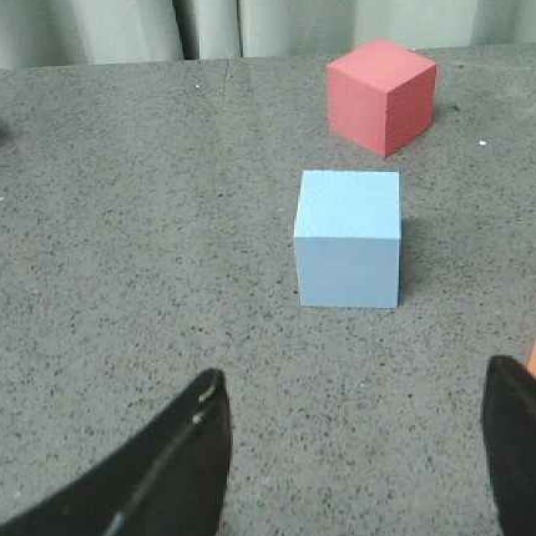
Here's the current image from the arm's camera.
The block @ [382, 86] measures eight centimetres across.
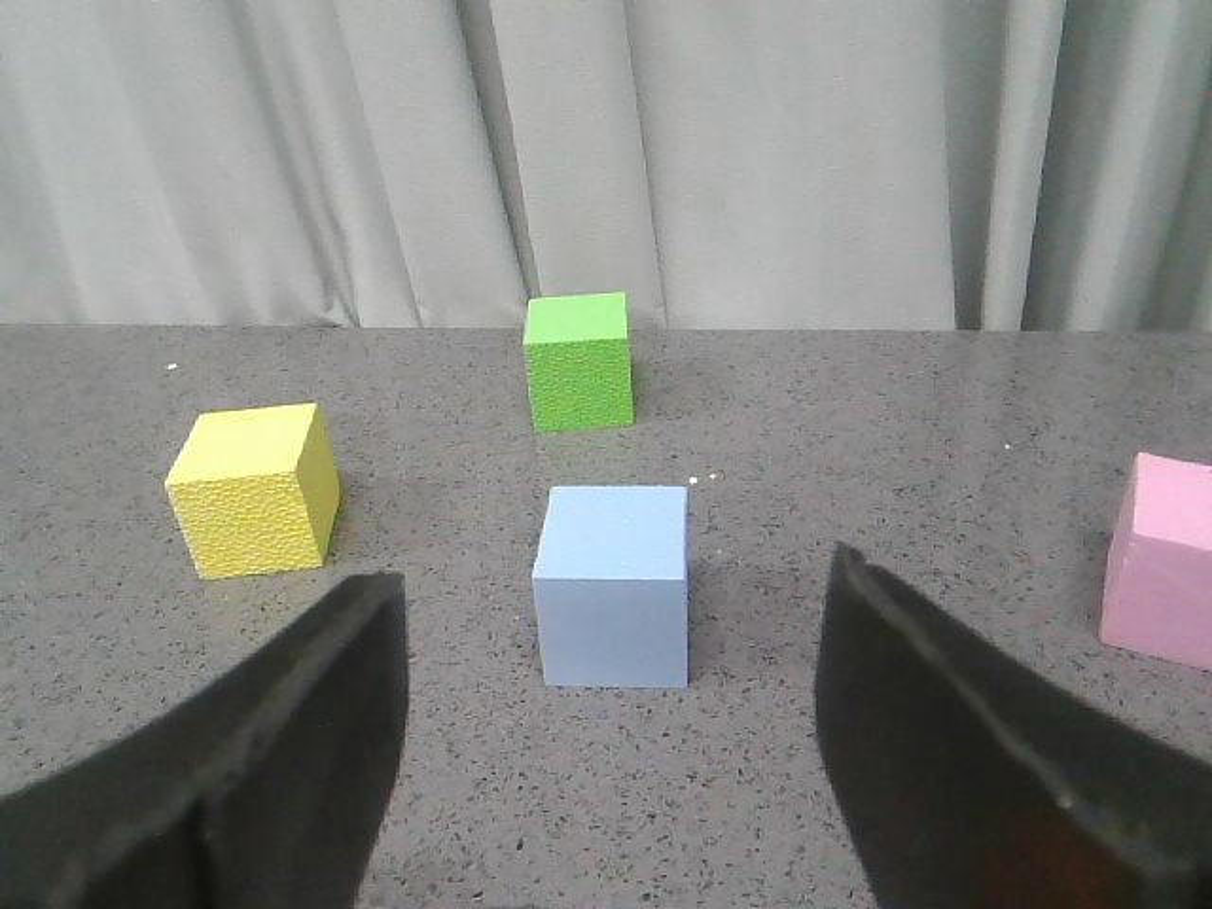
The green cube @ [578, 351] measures six centimetres across.
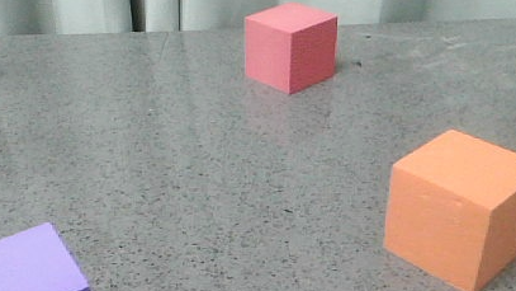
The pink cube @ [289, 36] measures eight centimetres across.
